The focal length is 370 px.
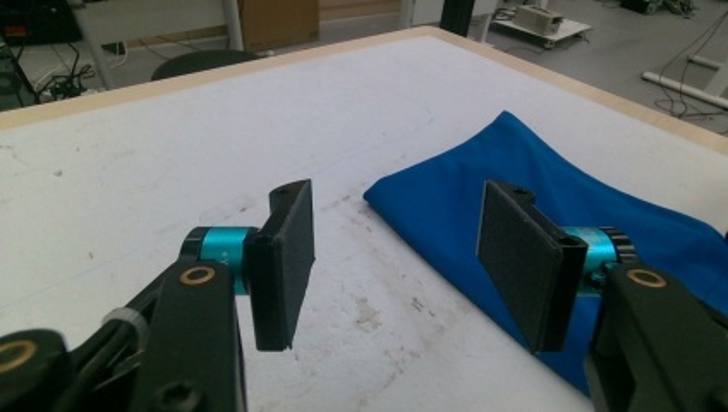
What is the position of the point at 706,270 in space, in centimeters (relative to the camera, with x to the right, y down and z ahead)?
(23.1, 4.3, 25.0)

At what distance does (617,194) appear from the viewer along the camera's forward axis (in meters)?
0.30

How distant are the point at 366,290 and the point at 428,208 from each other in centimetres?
8.4

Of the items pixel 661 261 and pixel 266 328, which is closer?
pixel 266 328

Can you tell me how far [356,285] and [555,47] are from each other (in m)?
2.98

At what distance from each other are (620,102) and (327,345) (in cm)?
47.4

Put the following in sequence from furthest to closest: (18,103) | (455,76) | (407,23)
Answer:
(407,23)
(18,103)
(455,76)

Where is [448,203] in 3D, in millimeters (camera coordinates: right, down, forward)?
(64, -2, 281)

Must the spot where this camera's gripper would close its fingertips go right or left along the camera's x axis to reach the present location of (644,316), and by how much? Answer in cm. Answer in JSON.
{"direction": "right", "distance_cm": 3.5}

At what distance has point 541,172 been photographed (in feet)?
1.03

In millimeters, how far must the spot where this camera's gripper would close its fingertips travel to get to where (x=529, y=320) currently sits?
46

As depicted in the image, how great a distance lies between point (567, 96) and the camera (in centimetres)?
45.7

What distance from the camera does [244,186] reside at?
287 mm

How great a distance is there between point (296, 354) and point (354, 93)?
0.30 m

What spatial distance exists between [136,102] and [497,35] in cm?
287.9

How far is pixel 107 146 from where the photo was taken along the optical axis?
0.31 metres

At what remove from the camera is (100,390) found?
5.6 cm

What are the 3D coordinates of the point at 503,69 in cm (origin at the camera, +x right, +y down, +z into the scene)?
(19.1, -18.7, 50.8)

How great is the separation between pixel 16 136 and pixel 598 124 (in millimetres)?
561

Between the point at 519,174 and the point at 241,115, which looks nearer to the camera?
the point at 519,174

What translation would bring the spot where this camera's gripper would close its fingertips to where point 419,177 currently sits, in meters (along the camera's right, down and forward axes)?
(0.034, -0.024, 0.181)

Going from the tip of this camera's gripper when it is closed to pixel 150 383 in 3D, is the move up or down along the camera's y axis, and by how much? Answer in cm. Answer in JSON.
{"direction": "down", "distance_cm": 2.1}

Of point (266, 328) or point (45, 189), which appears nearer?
point (266, 328)

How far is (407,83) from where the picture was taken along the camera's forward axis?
450mm

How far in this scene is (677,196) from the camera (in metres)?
0.32

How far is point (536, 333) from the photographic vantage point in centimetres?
8.1

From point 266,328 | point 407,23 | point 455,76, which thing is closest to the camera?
point 266,328
